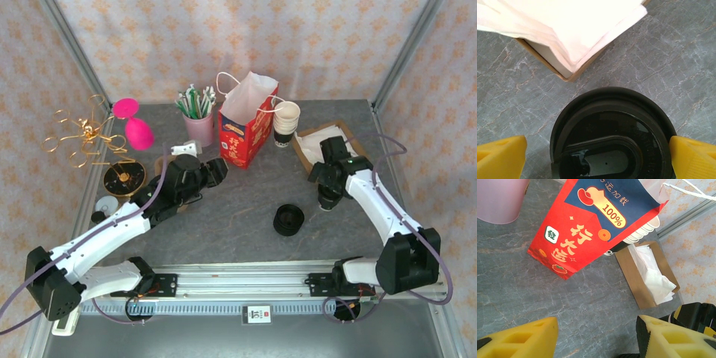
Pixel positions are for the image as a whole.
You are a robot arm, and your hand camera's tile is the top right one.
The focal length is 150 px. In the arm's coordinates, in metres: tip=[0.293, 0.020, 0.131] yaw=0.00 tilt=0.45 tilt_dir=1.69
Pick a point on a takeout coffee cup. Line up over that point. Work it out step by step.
Takeout coffee cup: pixel (611, 138)
Going straight down, the gripper lands at: (598, 140)
Gap right in the image ≈ 0.009 m
Gap up in the image ≈ 0.001 m
Image right, in the arm's axes = (cos(yaw), sin(yaw)) = (cos(0.00), sin(0.00)) = (1.000, 0.000)
Image up, in the arm's axes = (-sin(yaw), cos(yaw)) = (0.000, 1.000)
Move = gap right × image right + gap up × image up = 0.009 × (1.000, 0.000) + 0.001 × (0.000, 1.000) = (0.009, 0.001) m
Goal = tip + move = (0.293, 0.020) + (0.009, 0.001) = (0.302, 0.021) m
Length of the move = √(0.009² + 0.001²) = 0.009 m
Lined up before moving (within 0.02 m)? 0.009 < 0.02, so yes
